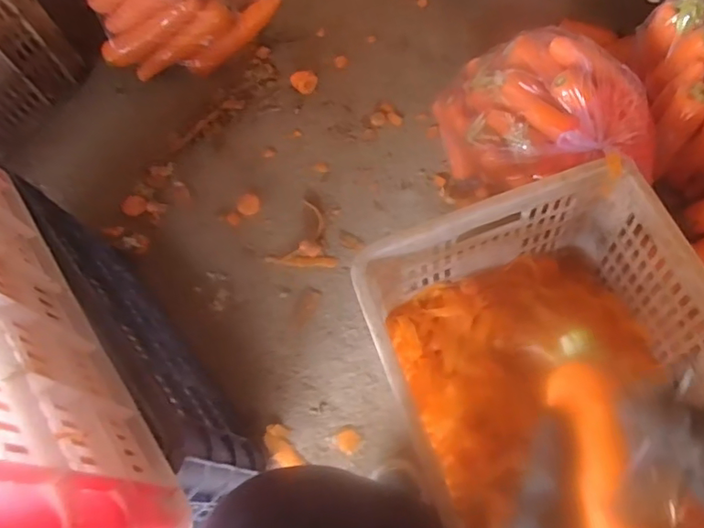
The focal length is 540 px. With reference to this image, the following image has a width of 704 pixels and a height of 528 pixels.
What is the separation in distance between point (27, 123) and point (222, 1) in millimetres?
479

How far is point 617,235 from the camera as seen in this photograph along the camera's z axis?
2.189ft

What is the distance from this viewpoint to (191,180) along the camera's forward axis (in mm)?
1060

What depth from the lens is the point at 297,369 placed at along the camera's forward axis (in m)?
0.86

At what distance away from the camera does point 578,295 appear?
709 mm

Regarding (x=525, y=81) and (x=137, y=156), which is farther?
(x=137, y=156)

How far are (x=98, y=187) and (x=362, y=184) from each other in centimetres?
49.9

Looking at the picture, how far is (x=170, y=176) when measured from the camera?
1076mm

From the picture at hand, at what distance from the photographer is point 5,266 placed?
21.38 inches

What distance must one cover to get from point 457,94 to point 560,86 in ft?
0.57

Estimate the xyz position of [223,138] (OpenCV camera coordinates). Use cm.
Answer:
(-24.2, -24.4, 109.0)

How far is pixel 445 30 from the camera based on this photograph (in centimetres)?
111.6

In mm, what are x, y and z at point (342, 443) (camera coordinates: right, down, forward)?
(-9, 258, 806)

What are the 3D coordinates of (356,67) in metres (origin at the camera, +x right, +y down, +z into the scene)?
(0.013, -0.411, 1.128)

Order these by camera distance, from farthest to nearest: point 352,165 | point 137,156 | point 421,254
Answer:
point 137,156 → point 352,165 → point 421,254

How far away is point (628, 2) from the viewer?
3.618 feet

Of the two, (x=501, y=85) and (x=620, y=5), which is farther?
(x=620, y=5)

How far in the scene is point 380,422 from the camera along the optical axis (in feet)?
2.67

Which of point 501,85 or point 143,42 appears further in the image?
point 143,42

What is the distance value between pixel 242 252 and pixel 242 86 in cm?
39.6

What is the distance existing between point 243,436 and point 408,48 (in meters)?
0.81

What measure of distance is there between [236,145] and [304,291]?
34.9 centimetres

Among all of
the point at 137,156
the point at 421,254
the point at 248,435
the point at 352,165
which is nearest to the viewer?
the point at 421,254
